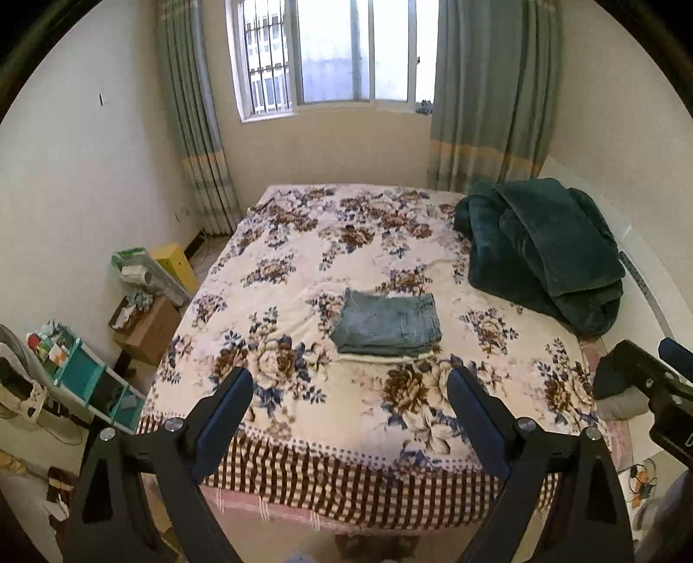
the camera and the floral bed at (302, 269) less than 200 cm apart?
yep

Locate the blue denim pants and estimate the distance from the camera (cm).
(387, 324), 77.5 cm

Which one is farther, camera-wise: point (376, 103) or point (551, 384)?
point (376, 103)

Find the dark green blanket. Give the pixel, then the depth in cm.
(545, 247), 79.6 cm

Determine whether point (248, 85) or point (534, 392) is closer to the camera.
point (534, 392)

